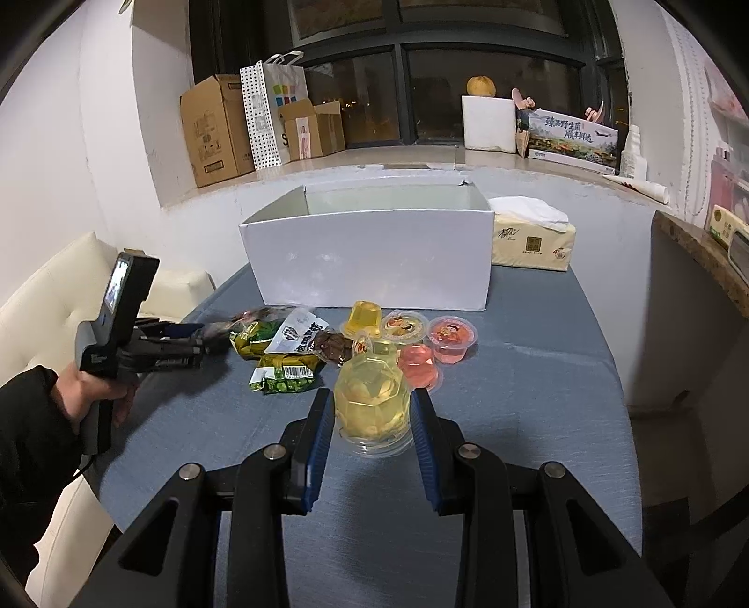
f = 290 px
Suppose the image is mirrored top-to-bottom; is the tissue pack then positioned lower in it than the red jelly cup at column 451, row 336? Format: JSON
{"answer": "yes"}
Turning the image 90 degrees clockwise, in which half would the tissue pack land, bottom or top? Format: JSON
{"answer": "bottom"}
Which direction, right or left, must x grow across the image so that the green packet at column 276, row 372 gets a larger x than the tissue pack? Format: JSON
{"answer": "left"}
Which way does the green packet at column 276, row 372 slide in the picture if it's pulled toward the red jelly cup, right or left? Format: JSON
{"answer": "right"}
